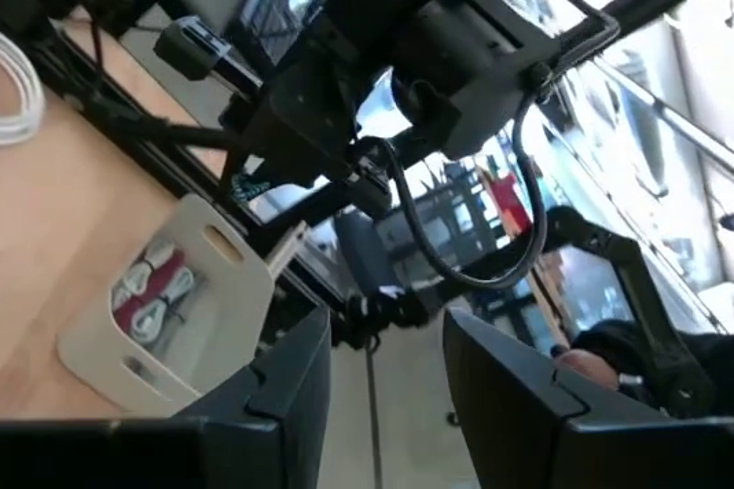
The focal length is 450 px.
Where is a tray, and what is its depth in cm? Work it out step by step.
Location: (197, 256)
Endpoints: (109, 397), (247, 244)
Span in pixels = sqrt((247 - 109)**2 + (397 - 244)**2) = 206 px
Physical span ~ 21.0 cm
Depth = focal length * physical span / span in pixels = 450 * 21.0 / 206 = 45.9 cm
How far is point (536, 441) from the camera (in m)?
0.064
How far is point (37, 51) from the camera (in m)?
0.460
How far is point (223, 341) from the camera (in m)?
0.467
